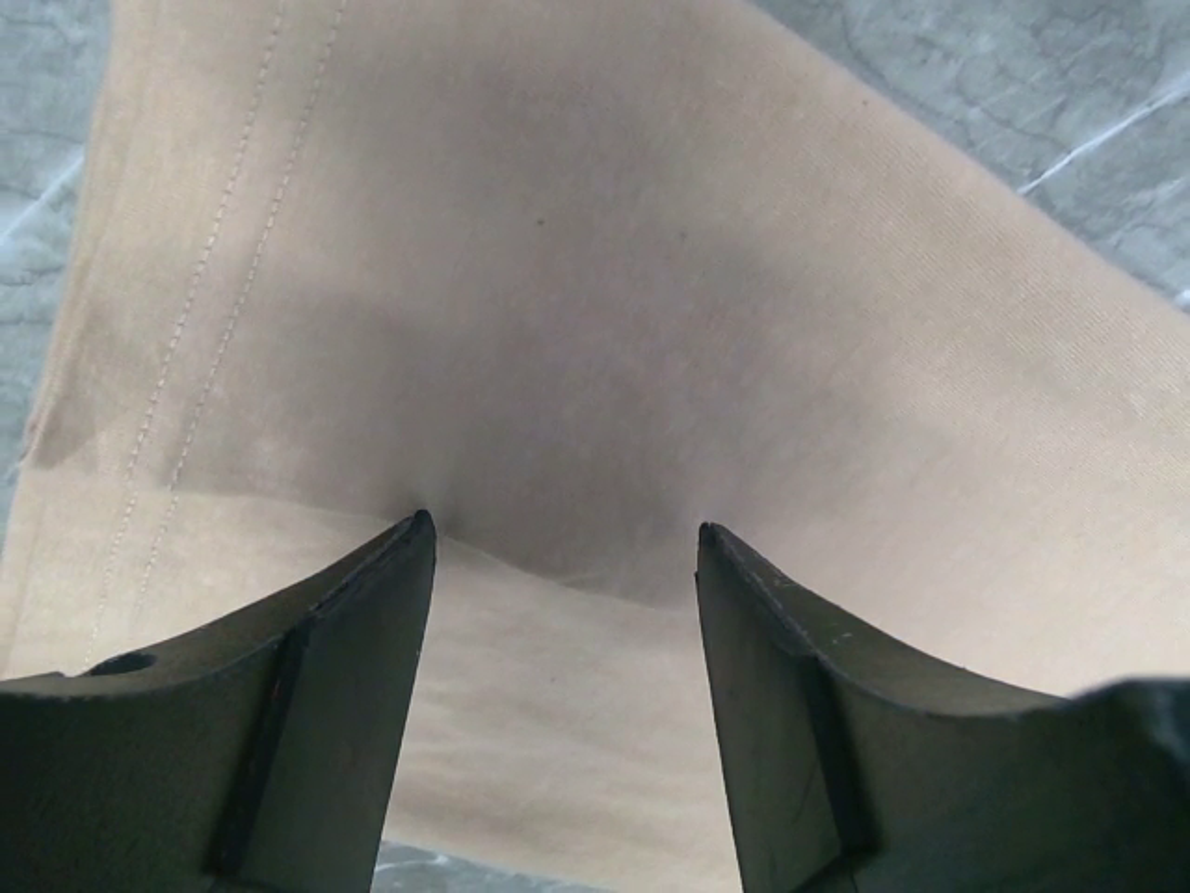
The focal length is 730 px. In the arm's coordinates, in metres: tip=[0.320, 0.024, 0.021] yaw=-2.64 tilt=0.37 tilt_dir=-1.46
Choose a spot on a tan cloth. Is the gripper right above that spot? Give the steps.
Tan cloth: pixel (584, 279)
Spot straight below the gripper: (558, 505)
Error right in the image ≈ 0.006 m
Error up in the image ≈ 0.052 m
Image right, in the arm's axes = (cos(yaw), sin(yaw)) = (cos(-2.64), sin(-2.64)) = (-0.877, -0.481)
Image up, in the arm's axes = (-sin(yaw), cos(yaw)) = (0.481, -0.877)
Move = error right · image right + error up · image up = 0.006 · (-0.877, -0.481) + 0.052 · (0.481, -0.877) = (0.020, -0.048) m
Target = tip + move = (0.320, 0.024) + (0.020, -0.048) = (0.340, -0.024) m
Length of the move = √(0.020² + (-0.048)²) = 0.052 m
Lined up (within 0.02 m)? 0.052 ≥ 0.02, so no
